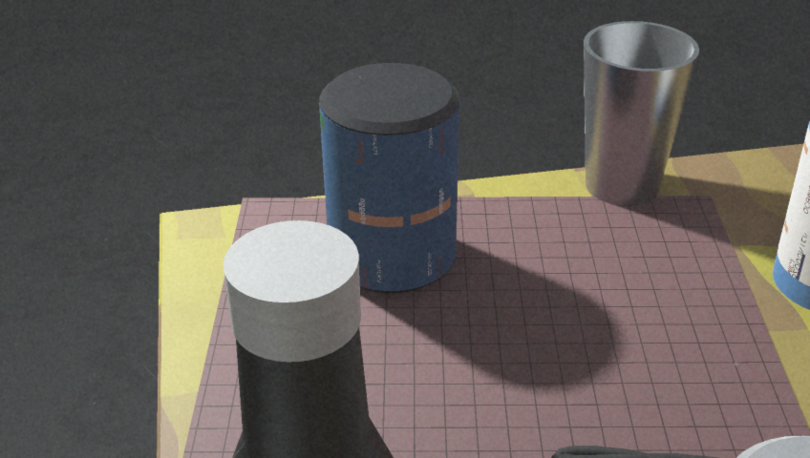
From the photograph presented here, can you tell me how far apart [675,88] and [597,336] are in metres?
0.155

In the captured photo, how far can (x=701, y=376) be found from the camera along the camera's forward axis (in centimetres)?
53.2

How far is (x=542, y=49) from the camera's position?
97.37 inches

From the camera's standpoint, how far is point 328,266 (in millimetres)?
231

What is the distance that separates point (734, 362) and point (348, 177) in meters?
0.221

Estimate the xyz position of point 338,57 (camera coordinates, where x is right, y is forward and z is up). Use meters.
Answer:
(-0.155, 2.446, 0.400)

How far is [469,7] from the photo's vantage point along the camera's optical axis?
2673 mm

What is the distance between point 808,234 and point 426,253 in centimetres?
20.3

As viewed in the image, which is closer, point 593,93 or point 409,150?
point 409,150

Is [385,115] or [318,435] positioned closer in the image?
[318,435]

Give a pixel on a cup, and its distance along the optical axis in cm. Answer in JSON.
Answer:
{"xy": [632, 106], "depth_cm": 60.8}

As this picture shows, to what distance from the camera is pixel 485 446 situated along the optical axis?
0.495m

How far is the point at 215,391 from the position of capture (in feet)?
1.727

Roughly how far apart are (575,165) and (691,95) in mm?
402

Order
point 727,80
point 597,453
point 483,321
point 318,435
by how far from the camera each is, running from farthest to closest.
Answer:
point 727,80
point 483,321
point 597,453
point 318,435

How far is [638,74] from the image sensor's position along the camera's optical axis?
593 millimetres

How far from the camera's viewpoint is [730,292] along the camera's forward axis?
0.587 meters

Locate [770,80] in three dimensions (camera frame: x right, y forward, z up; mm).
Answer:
(813, 2335, 331)
